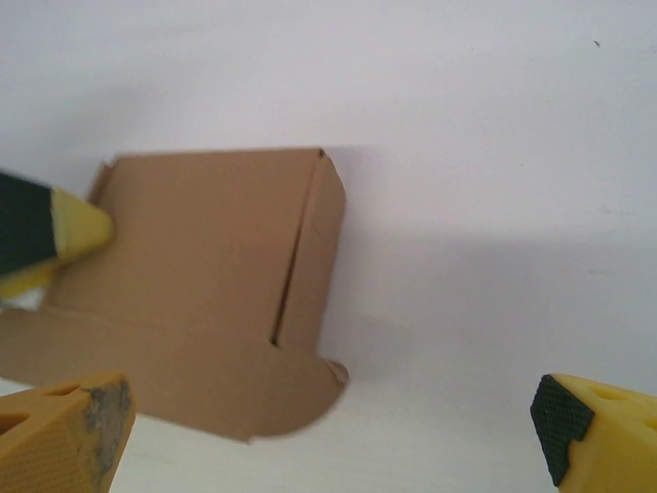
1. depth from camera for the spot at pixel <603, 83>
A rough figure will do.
Roughly 226 mm from the viewpoint.
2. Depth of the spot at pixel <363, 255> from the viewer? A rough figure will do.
Close to 223 mm.
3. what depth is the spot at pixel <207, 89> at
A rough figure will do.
I'd estimate 326 mm.
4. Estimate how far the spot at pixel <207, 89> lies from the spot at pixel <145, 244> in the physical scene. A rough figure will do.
Approximately 167 mm.
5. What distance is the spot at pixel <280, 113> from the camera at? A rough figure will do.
Approximately 290 mm.
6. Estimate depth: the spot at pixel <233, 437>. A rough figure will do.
Looks like 160 mm.
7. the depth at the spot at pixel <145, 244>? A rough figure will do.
Roughly 217 mm from the viewpoint.
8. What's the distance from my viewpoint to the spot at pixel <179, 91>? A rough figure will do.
336 mm, roughly.
